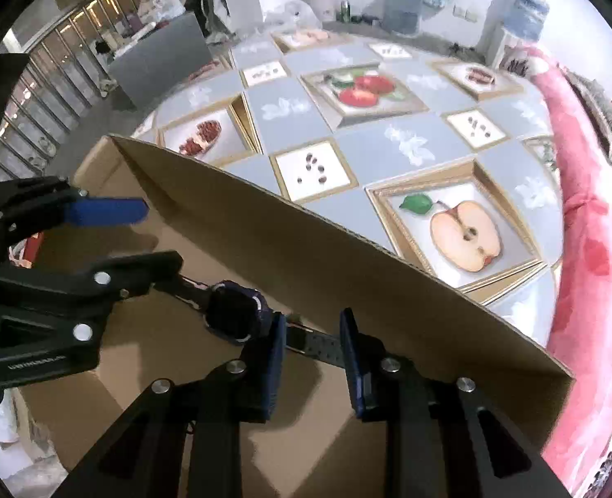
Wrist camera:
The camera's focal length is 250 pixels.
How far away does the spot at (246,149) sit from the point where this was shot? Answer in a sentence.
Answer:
Looking through the camera, the spot at (246,149) is about 25.5 centimetres away.
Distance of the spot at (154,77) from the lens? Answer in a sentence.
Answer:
Relative to the camera, the spot at (154,77) sits at a depth of 100.7 centimetres.
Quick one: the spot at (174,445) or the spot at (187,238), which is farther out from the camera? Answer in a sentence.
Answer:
Measured from the camera, the farther of the spot at (187,238) and the spot at (174,445) is the spot at (187,238).
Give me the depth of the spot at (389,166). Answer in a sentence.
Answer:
The range from the camera to the spot at (389,166) is 22.3 centimetres.
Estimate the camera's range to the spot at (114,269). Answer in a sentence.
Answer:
The range from the camera to the spot at (114,269) is 9.1 centimetres.
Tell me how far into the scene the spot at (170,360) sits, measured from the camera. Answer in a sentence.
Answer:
The spot at (170,360) sits 18.6 centimetres from the camera.
